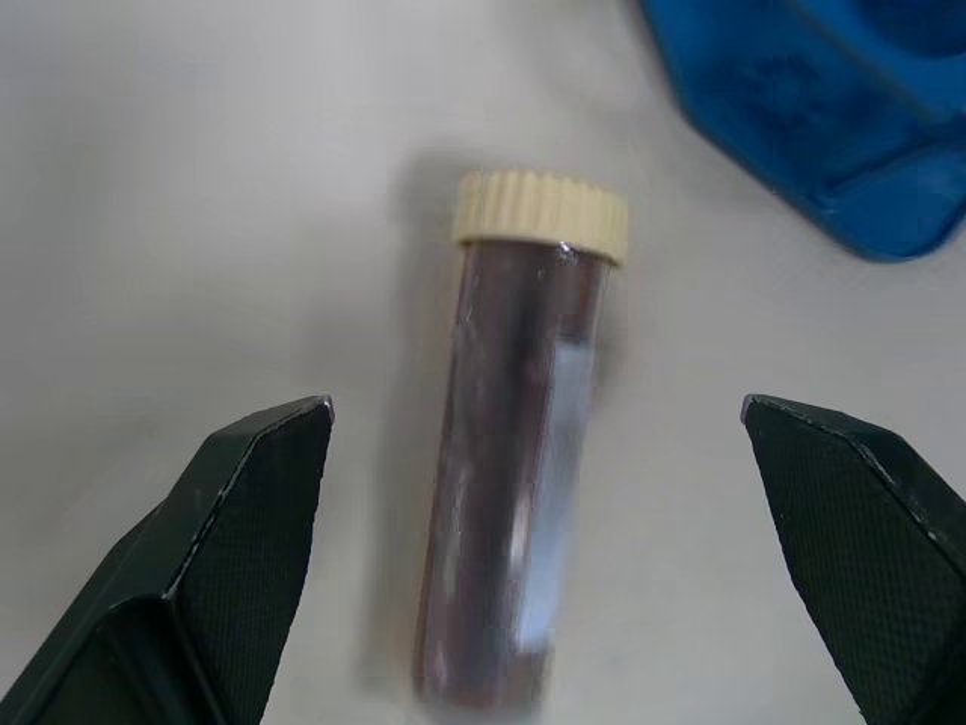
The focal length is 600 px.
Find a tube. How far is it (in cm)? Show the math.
Position in the image: (521, 484)
Edges: (441, 439), (581, 452)
Size in the image = √((581 − 441)² + (452 − 439)²) = 141 px
Real size ≈ 2.8 cm
Distance from the camera = focal length × real size ÷ size in the image = 600 × 2.8 ÷ 141 = 11.9 cm
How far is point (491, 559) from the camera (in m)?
0.116
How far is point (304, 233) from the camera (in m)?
0.126
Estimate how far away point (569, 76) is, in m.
0.131
